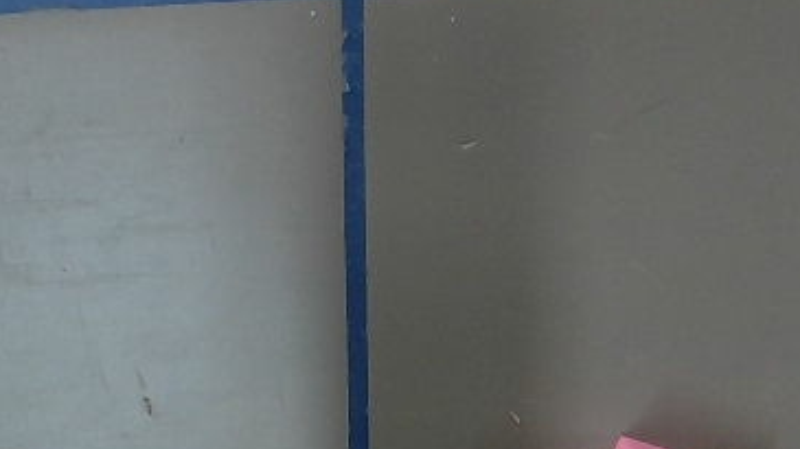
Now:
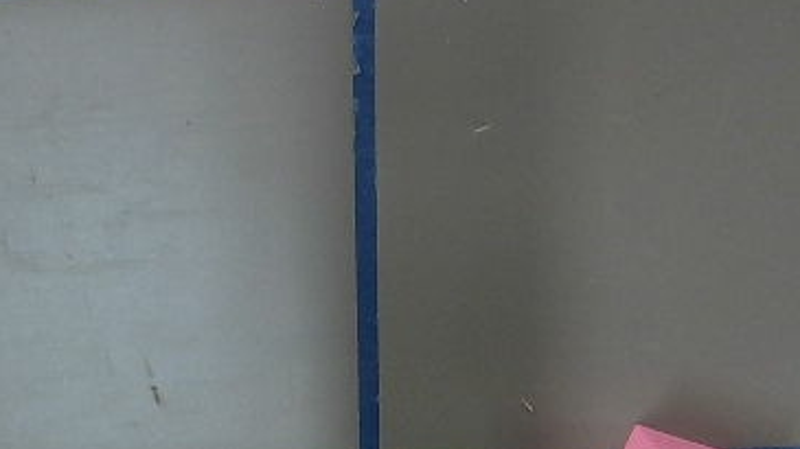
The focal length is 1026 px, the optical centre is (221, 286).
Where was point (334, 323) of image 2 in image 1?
[324, 336]
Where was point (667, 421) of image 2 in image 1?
[652, 433]
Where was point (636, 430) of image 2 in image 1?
[622, 442]
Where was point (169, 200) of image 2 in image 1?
[162, 215]
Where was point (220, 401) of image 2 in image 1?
[212, 413]
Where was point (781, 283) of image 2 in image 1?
[763, 297]
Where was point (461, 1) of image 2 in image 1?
[448, 20]
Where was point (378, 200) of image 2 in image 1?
[367, 215]
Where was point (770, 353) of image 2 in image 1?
[752, 366]
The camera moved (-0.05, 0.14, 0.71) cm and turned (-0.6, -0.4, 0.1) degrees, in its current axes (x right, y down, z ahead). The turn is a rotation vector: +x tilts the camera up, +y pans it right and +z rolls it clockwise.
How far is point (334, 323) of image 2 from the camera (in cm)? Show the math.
Same point in image 1: (324, 336)
Lens distortion: small
With the camera's turn undone = (324, 336) rotated by (0.6, 0.4, -0.1) degrees = (331, 325)
Parallax in x = 331 - 334 = -3 px, too small to triangulate
Estimated depth ≈ 48.0 cm
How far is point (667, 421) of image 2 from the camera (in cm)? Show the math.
Same point in image 1: (652, 433)
Lens distortion: small
With the camera's turn undone = (652, 433) rotated by (0.6, 0.4, -0.1) degrees = (660, 422)
Parallax in x = 660 - 667 = -7 px, too small to triangulate
Estimated depth ≈ 48.6 cm
